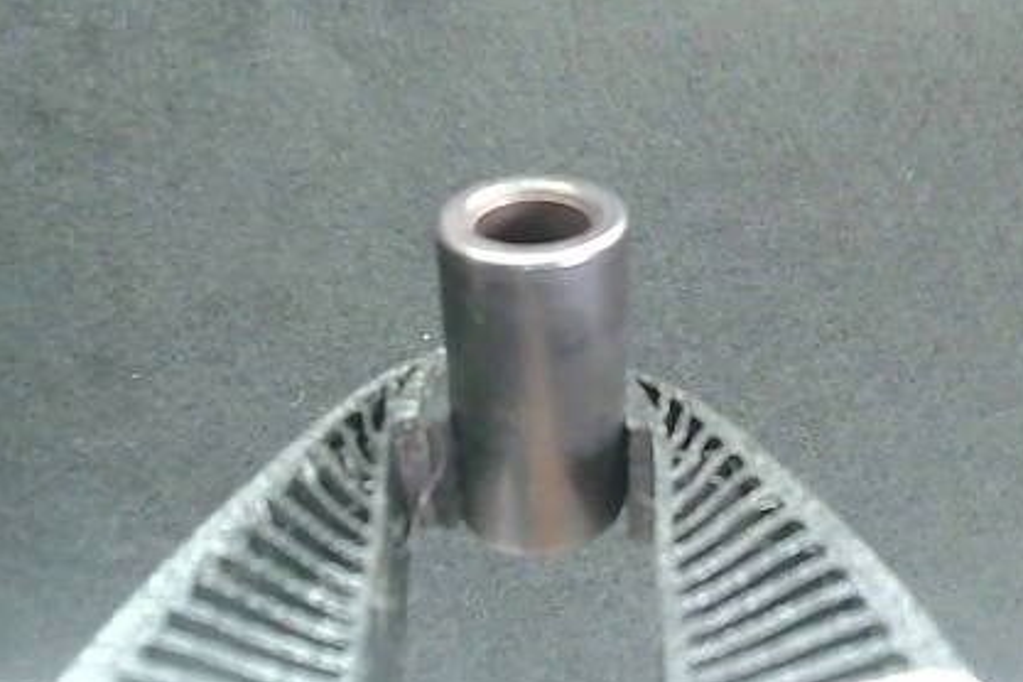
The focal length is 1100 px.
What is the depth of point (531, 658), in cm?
22.5
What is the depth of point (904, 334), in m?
0.29
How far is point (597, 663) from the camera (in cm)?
23.0
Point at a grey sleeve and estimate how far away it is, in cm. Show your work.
Location: (531, 349)
Endpoints: (533, 177), (533, 553)
Apparent size = 553 - 177 = 376 px
Actual size ≈ 4.2 cm
Depth = focal length · actual size / apparent size = 1100 · 4.2 / 376 = 12.3 cm
